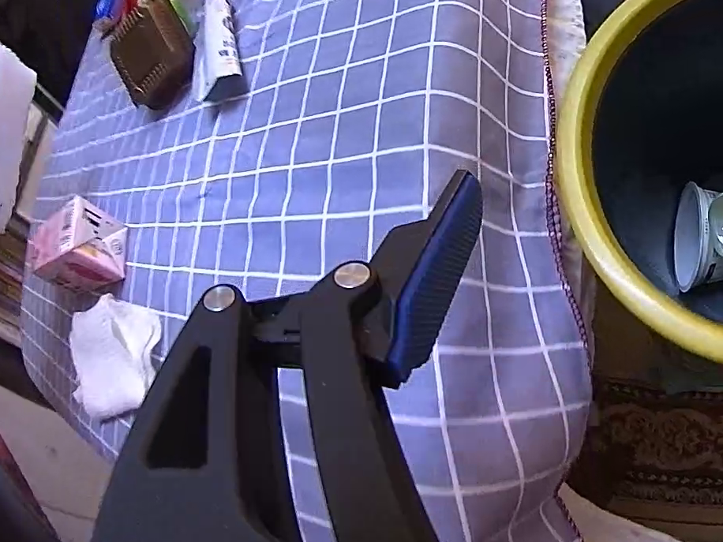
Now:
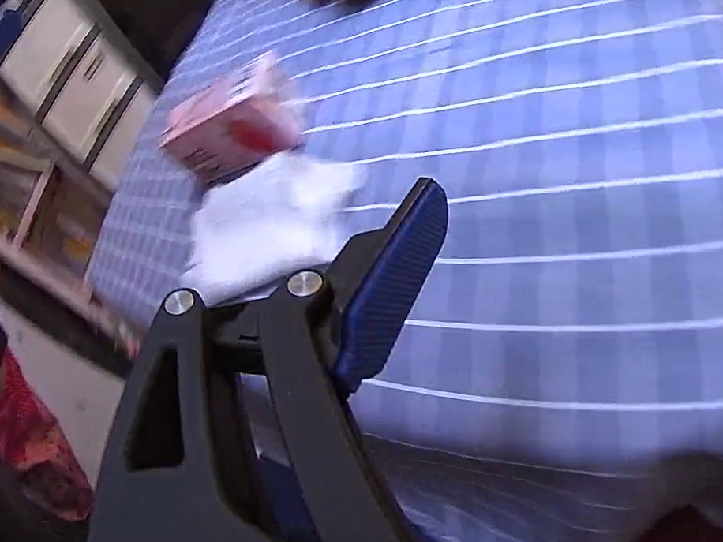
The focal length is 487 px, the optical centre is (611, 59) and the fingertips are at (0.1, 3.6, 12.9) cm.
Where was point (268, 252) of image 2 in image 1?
[115, 389]
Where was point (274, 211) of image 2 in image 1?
[112, 352]
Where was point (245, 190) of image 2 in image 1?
[91, 327]
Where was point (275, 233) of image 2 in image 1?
[116, 373]
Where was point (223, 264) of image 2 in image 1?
[93, 389]
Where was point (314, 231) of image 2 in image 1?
[138, 374]
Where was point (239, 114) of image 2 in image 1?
[71, 258]
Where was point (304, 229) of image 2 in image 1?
[131, 371]
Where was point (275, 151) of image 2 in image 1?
[108, 283]
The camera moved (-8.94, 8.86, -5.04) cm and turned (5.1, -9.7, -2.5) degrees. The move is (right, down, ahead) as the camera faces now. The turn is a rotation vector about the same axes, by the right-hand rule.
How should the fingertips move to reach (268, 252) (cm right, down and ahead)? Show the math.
Same point in image 1: (115, 389)
Lens distortion: too large to triangulate
Estimated depth ≈ 18.1 cm
Right of the camera ≈ -16.8 cm
Down from the camera ≈ 9.5 cm
Offset = (right, down, depth) - fingertips = (-16.8, 9.5, 18.1) - (0.1, 3.6, 12.9) = (-16.9, 5.9, 5.2) cm
Between the fingers? no
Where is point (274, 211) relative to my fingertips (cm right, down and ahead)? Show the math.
Same point in image 1: (112, 352)
Lens distortion: too large to triangulate
Estimated depth ≈ 19.9 cm
Right of the camera ≈ -17.5 cm
Down from the camera ≈ 7.9 cm
Offset = (right, down, depth) - fingertips = (-17.5, 7.9, 19.9) - (0.1, 3.6, 12.9) = (-17.6, 4.3, 7.0) cm
Between the fingers? no
